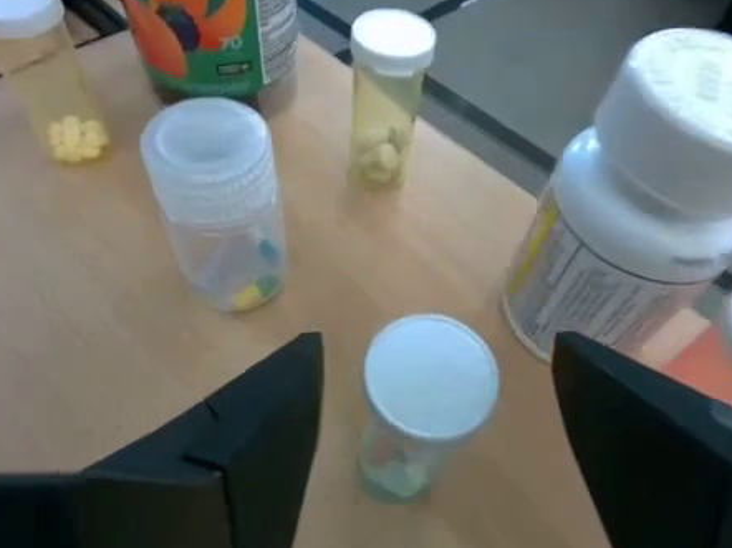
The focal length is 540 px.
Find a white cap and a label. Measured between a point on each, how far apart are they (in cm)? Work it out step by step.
White cap: at (711, 115), depth ~ 10.8 cm
Label: at (575, 292), depth ~ 14.7 cm
Offset in the image plane ~ 4.0 cm
Depth offset = 14.7 - 10.8 = 3.9 cm
Distance = sqrt(offset in the image plane**2 + depth offset**2) = sqrt(4.0**2 + 3.9**2) = 5.6 cm
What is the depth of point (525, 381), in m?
0.17
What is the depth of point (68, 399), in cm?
15.3
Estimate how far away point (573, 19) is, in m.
2.14
